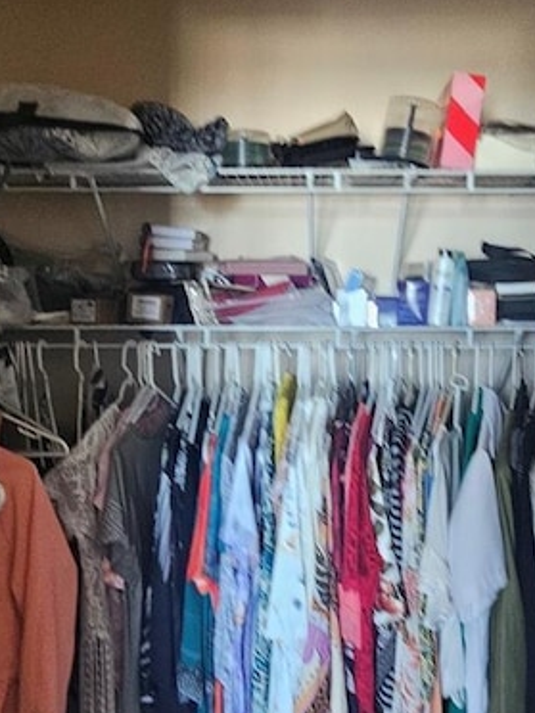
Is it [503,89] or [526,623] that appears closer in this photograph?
[526,623]

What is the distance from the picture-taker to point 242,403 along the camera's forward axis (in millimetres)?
2001

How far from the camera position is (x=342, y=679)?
178cm

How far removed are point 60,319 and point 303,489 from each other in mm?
747

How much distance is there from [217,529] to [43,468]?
0.45 m

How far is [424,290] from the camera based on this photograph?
2055 millimetres

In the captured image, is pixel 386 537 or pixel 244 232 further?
pixel 244 232

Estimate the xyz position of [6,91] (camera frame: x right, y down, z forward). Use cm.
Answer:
(-59, -61, 195)

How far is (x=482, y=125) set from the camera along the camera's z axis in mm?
2055

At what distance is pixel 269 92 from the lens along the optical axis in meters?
2.28

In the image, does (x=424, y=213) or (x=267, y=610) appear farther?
(x=424, y=213)

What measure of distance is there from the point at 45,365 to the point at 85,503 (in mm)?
571

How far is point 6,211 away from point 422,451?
51.9 inches

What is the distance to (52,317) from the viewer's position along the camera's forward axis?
6.82 feet

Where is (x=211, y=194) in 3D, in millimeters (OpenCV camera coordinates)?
(-145, -435, 2251)

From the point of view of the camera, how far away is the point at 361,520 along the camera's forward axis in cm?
177

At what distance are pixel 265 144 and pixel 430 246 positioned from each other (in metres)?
0.55

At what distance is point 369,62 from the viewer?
88.7 inches

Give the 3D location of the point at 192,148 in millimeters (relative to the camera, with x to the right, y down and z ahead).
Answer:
(-173, -491, 1980)

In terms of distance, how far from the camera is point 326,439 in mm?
1832

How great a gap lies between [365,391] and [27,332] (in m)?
0.86
